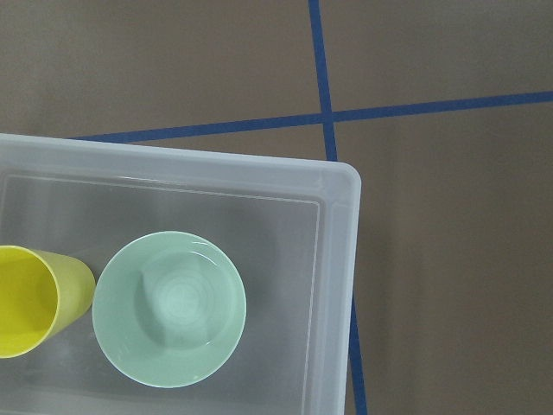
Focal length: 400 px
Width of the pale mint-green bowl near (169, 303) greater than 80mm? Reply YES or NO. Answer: YES.
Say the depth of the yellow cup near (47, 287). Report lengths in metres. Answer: Maybe 0.353m.
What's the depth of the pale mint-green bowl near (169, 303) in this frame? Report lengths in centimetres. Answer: That's 35.9cm.
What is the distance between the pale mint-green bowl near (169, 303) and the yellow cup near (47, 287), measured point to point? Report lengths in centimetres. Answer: About 10.8cm, straight-line.
